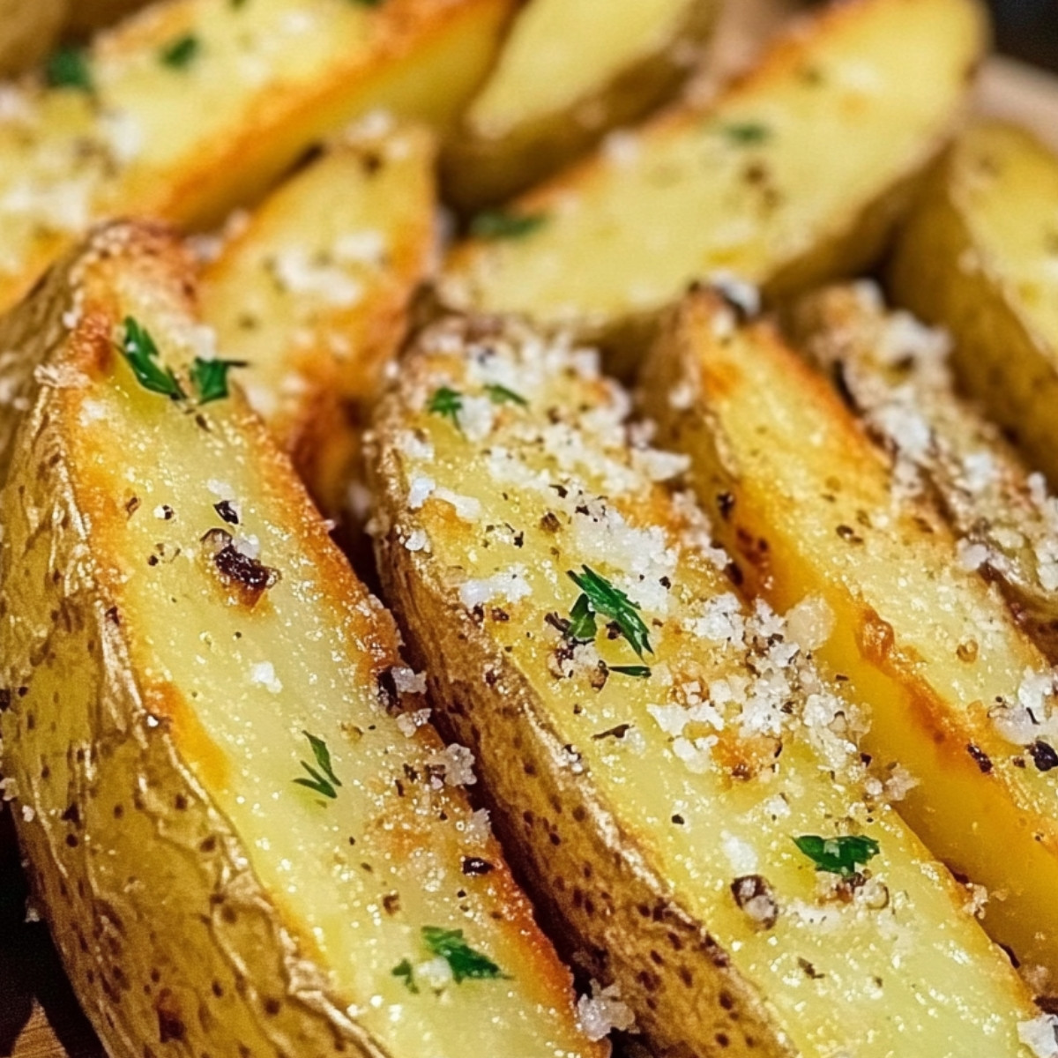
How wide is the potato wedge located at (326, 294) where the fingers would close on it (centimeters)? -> 2.3cm
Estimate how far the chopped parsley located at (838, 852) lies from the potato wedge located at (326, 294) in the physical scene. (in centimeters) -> 9.4cm
